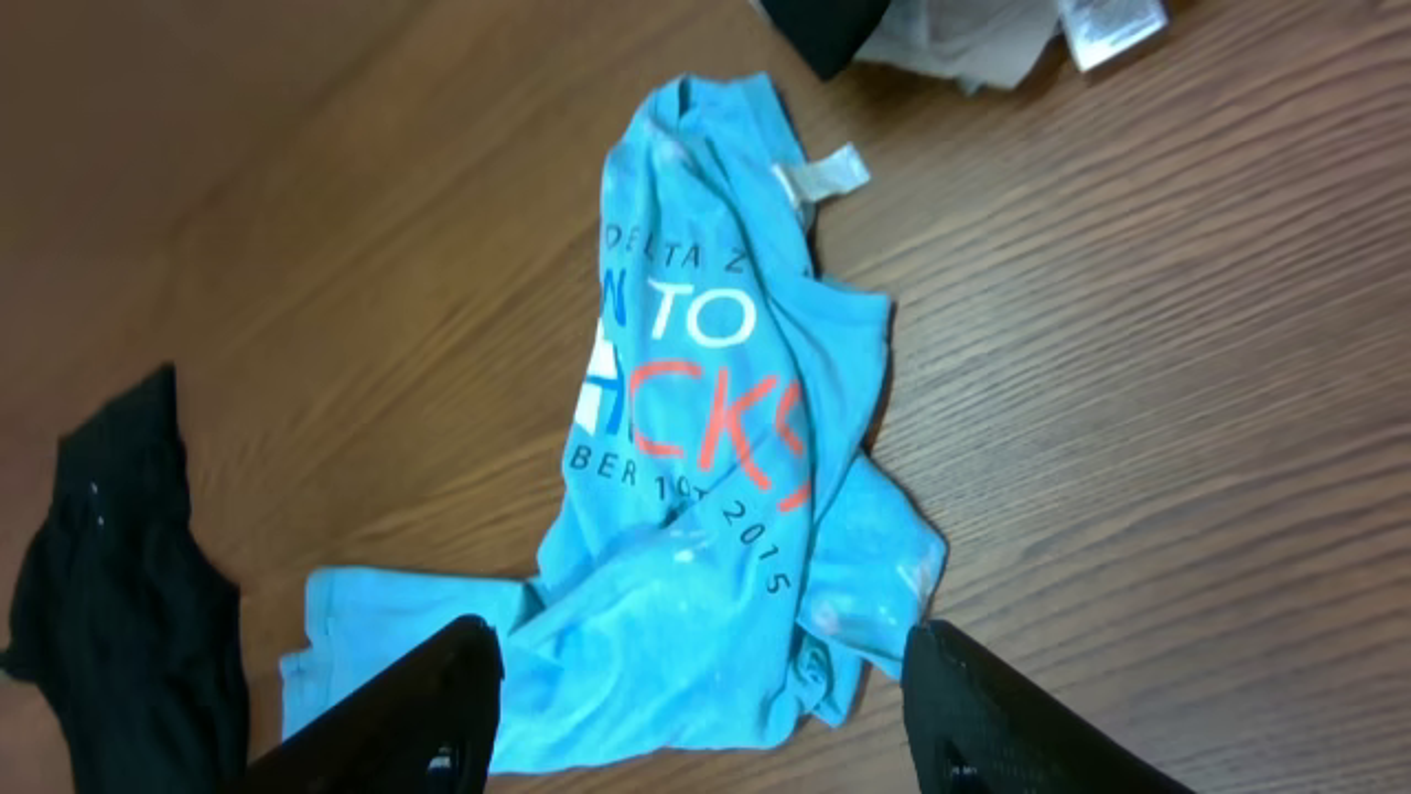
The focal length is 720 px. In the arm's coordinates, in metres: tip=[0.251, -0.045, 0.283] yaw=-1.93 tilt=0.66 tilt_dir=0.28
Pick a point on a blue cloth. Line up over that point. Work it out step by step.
Blue cloth: pixel (741, 554)
Where the gripper would land: (948, 511)
Gap right in the picture ≈ -0.099 m
Gap up in the picture ≈ -0.023 m
Picture right, in the arm's axes = (cos(yaw), sin(yaw)) = (cos(-1.93), sin(-1.93)) = (-0.352, -0.936)
Picture up, in the arm's axes = (-sin(yaw), cos(yaw)) = (0.936, -0.352)
Move = gap right · picture right + gap up · picture up = -0.099 · (-0.352, -0.936) + (-0.023) · (0.936, -0.352) = (0.013, 0.101) m
Goal = tip + move = (0.251, -0.045) + (0.013, 0.101) = (0.264, 0.056) m
Length of the move = √(0.013² + 0.101²) = 0.102 m
Lined up before the move (within 0.02 m)? 0.102 ≥ 0.02, so no
